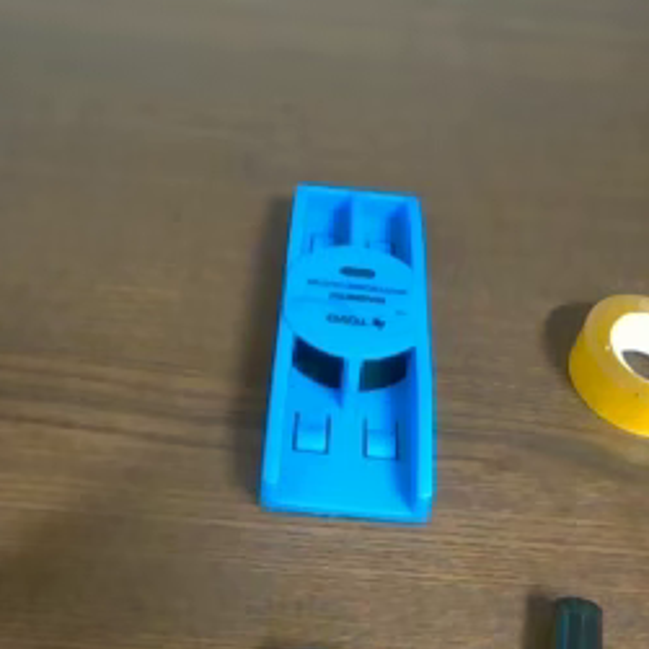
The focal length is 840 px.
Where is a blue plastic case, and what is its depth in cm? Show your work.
Location: (347, 425)
Endpoints: (277, 346), (429, 361)
Apparent size = sqrt((429 - 277)^2 + (361 - 346)^2) = 153 px
Physical size: about 5.1 cm
Distance = focal length * physical size / apparent size = 840 * 5.1 / 153 = 28.0 cm
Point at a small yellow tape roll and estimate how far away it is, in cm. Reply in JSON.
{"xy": [634, 324], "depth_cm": 31.8}
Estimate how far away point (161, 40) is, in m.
0.476
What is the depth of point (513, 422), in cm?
29.6
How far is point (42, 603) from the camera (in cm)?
22.9
